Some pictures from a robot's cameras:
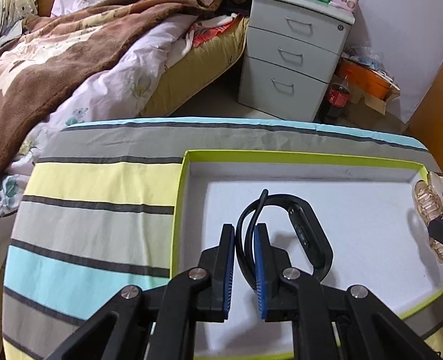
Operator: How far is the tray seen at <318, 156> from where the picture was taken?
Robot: 18.2 cm.
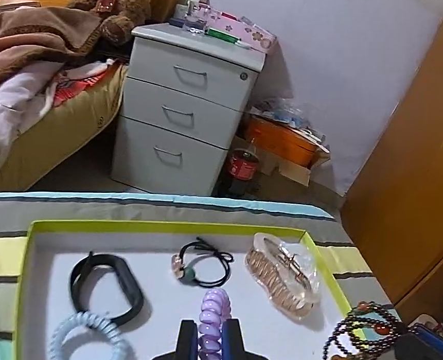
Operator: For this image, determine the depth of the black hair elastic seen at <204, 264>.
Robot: 29.2 cm.
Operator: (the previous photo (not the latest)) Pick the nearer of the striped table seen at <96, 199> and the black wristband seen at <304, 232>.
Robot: The black wristband.
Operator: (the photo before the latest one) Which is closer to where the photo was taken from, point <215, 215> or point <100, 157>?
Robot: Point <215, 215>.
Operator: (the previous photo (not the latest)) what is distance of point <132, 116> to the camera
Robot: 43.9 cm.
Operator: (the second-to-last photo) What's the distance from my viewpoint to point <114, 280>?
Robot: 14.3 cm.
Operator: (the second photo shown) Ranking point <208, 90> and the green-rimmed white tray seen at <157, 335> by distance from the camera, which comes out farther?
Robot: Point <208, 90>.
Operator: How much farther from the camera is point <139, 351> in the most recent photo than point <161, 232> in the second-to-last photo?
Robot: 3.0 cm.
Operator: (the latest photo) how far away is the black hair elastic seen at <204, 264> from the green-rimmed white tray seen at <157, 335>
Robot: 9.2 cm.
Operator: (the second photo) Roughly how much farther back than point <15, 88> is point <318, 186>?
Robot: 96.0 cm.
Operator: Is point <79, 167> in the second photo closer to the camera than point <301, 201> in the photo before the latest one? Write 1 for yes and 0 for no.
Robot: 0
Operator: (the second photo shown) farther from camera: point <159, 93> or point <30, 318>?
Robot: Point <159, 93>.
